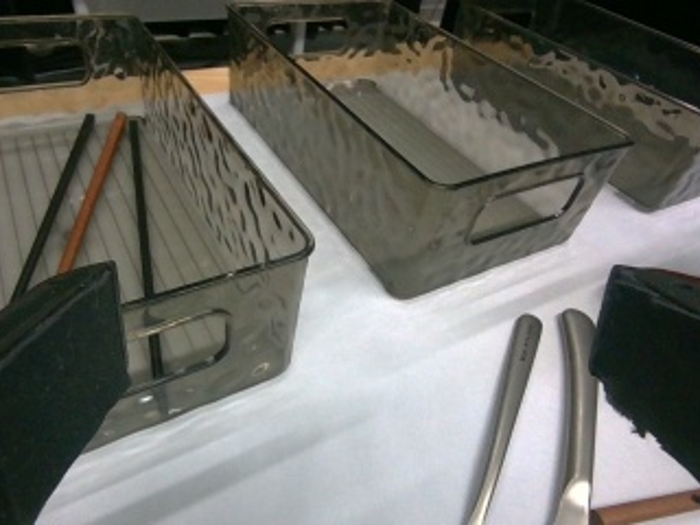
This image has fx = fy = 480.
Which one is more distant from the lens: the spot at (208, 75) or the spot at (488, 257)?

The spot at (208, 75)

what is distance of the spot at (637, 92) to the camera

Approx. 35.9 centimeters

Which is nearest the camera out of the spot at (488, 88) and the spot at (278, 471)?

The spot at (278, 471)

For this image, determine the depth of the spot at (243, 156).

Approx. 20.7 centimeters

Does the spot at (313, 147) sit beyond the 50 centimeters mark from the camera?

No

